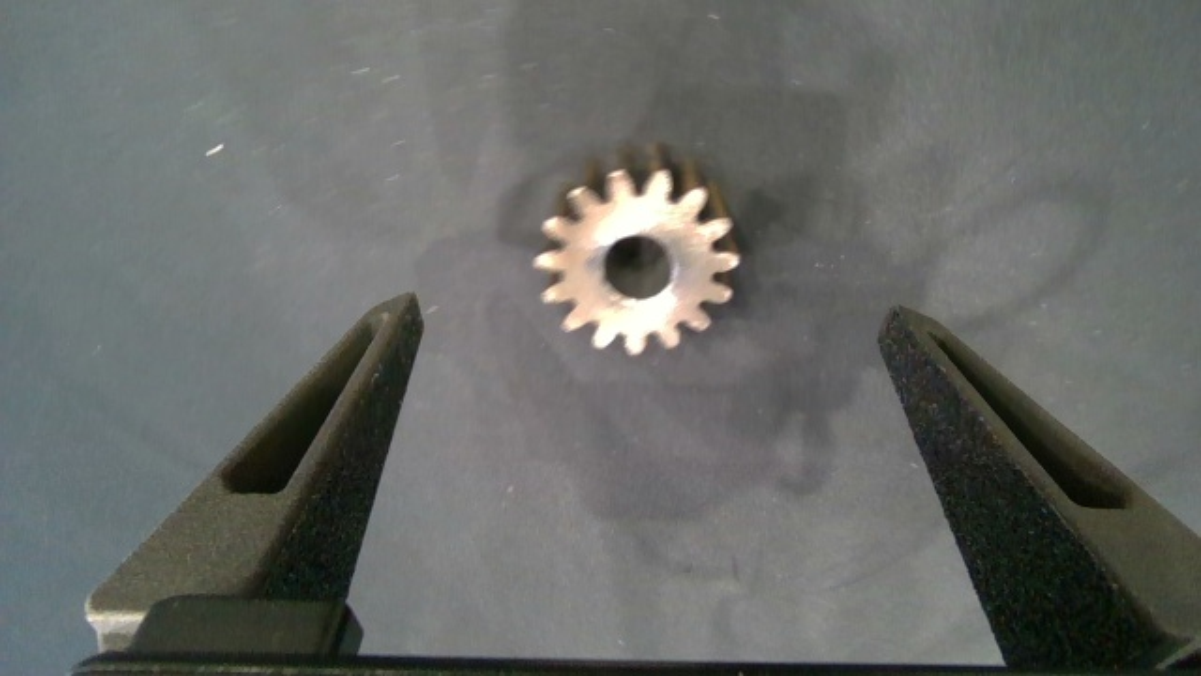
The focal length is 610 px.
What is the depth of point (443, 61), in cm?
13.2
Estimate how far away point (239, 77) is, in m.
0.135
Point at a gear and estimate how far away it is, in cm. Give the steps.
Pixel: (648, 218)
Edges: (617, 171), (651, 332)
Size in pixels = sqrt((651 - 617)^2 + (332 - 171)^2) = 165 px
Actual size ≈ 3.6 cm
Depth = focal length * actual size / size in pixels = 610 * 3.6 / 165 = 13.3 cm
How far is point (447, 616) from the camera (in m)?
0.232
